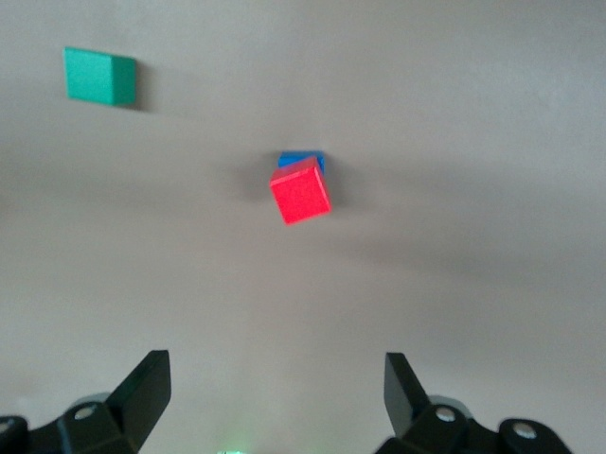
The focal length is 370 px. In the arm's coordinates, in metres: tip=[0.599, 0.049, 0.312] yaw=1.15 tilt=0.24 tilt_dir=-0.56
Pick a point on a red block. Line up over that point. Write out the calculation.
Red block: at (299, 191)
Where the gripper would land: (299, 212)
Error right in the image ≈ 0.000 m
Error up in the image ≈ 0.022 m
Image right, in the arm's axes = (cos(yaw), sin(yaw)) = (cos(1.15), sin(1.15)) = (0.408, 0.913)
Image up, in the arm's axes = (-sin(yaw), cos(yaw)) = (-0.913, 0.408)
Move = error right × image right + error up × image up = 0.000 × (0.408, 0.913) + 0.022 × (-0.913, 0.408) = (-0.020, 0.009) m
Goal = tip + move = (0.599, 0.049) + (-0.020, 0.009) = (0.579, 0.058) m
Length of the move = √((-0.020)² + 0.009²) = 0.022 m
Lined up already (within 0.02 m)? 0.022 ≥ 0.02, so no
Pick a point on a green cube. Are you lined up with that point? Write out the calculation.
Green cube: at (99, 77)
Where the gripper would land: (299, 212)
Error right in the image ≈ -0.201 m
Error up in the image ≈ 0.131 m
Image right, in the arm's axes = (cos(yaw), sin(yaw)) = (cos(1.15), sin(1.15)) = (0.408, 0.913)
Image up, in the arm's axes = (-sin(yaw), cos(yaw)) = (-0.913, 0.408)
Move = error right × image right + error up × image up = -0.201 × (0.408, 0.913) + 0.131 × (-0.913, 0.408) = (-0.202, -0.130) m
Goal = tip + move = (0.599, 0.049) + (-0.202, -0.130) = (0.397, -0.081) m
Length of the move = √((-0.202)² + (-0.130)²) = 0.240 m
Lined up (within 0.02 m)? 0.240 ≥ 0.02, so no
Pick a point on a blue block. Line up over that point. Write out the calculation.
Blue block: at (289, 159)
Where the gripper would land: (299, 212)
Error right in the image ≈ -0.013 m
Error up in the image ≈ 0.044 m
Image right, in the arm's axes = (cos(yaw), sin(yaw)) = (cos(1.15), sin(1.15)) = (0.408, 0.913)
Image up, in the arm's axes = (-sin(yaw), cos(yaw)) = (-0.913, 0.408)
Move = error right × image right + error up × image up = -0.013 × (0.408, 0.913) + 0.044 × (-0.913, 0.408) = (-0.045, 0.006) m
Goal = tip + move = (0.599, 0.049) + (-0.045, 0.006) = (0.554, 0.055) m
Length of the move = √((-0.045)² + 0.006²) = 0.045 m
Lined up already (within 0.02 m)? 0.045 ≥ 0.02, so no
